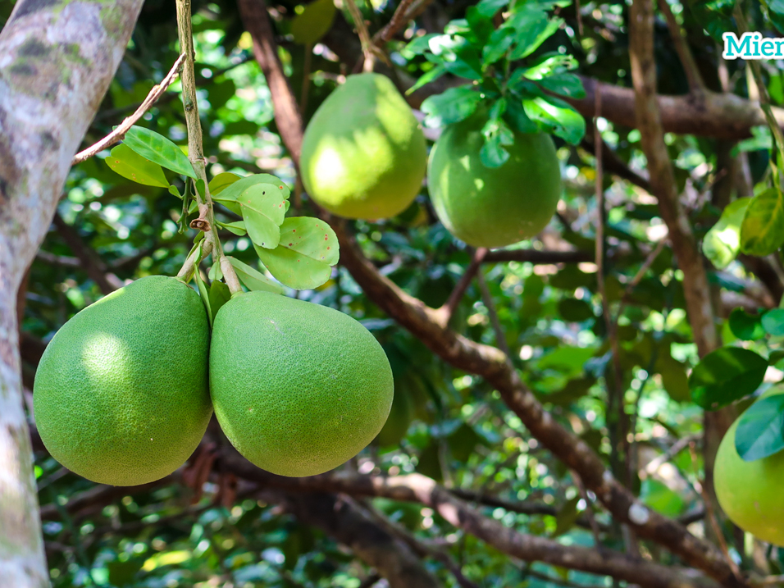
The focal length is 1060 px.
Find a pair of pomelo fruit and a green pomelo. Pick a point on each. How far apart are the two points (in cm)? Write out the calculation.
Pair of pomelo fruit: at (198, 371), depth ≈ 86.6 cm
Green pomelo: at (126, 383), depth ≈ 81.8 cm
Gap across the image ≈ 4.3 cm
Depth gap = 86.6 - 81.8 = 4.8 cm
Total distance = sqrt(gap across the image^2 + depth gap^2) = sqrt(4.3^2 + 4.8^2) = 6.4 cm
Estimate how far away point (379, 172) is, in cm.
142.6
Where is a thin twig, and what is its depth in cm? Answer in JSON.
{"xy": [131, 118], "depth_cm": 83.6}
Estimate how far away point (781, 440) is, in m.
1.263
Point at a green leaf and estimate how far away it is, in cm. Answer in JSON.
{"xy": [777, 423], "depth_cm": 128.1}
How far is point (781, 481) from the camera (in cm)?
130.1
